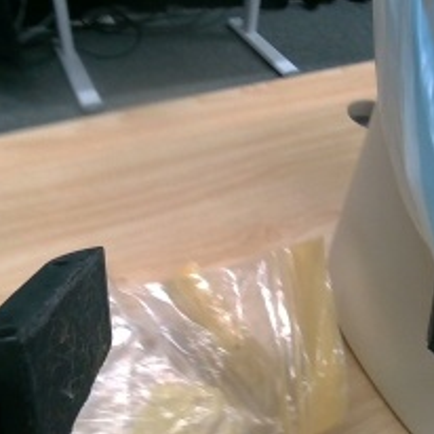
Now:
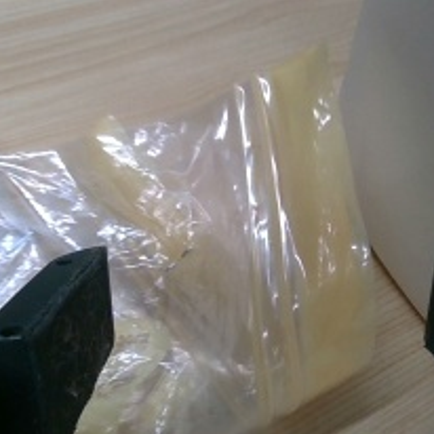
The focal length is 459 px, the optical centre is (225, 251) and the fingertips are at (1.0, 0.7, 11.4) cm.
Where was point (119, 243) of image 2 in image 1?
[195, 338]
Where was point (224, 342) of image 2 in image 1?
[260, 404]
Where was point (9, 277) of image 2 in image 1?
[122, 358]
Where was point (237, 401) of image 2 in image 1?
out of view
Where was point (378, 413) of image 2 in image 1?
out of view
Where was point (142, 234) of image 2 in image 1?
[210, 334]
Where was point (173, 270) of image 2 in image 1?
[229, 358]
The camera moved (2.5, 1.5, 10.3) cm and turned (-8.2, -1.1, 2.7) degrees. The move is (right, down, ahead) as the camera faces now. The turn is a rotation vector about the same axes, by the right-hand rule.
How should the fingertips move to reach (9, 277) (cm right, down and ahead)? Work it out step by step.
Match in image 1: (122, 358)
Lens distortion: small
With the camera's turn undone = (122, 358) rotated by (8.2, 1.1, -2.7) degrees = (137, 295)
Disparity in x = 137 − 9 = 128 px
Pixels from centre = 137 − 225 = -88 px
Depth = (focal length × move right − pixels from centre × move ahead) ÷ disparity = (459 × 2.5 − (-88) × 10.3) ÷ 128 = (1147.5 − (-906.4)) ÷ 128 = 2053.9 ÷ 128 = 16.0 cm
Right of the camera = (x − centre x) × depth ÷ focal length = (9 − 225) × 16.0 ÷ 459 = -7.5 cm
Down from the camera = (y − centre y) × depth ÷ focal length = (277 − 251) × 16.0 ÷ 459 = 0.9 cm
From the fingertips = (right, down, depth) − fingertips = (-7.5, 0.9, 16.0) − (1.0, 0.7, 11.4) = (-8.5, 0.2, 4.6) cm
Between the fingers? no
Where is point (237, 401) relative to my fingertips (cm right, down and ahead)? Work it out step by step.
Match in image 1: out of view, so can't triangulate
Depth by eye ≈ 14.0 cm
Right of the camera = (x − centre x) × depth ÷ focal length = (237 − 225) × 14.0 ÷ 459 = 0.4 cm
Down from the camera = (y − centre y) × depth ÷ focal length = (401 − 251) × 14.0 ÷ 459 = 4.6 cm
From the fingertips = (right, down, depth) − fingertips = (0.4, 4.6, 14.0) − (1.0, 0.7, 11.4) = (-0.6, 3.9, 2.6) cm
Between the fingers? no
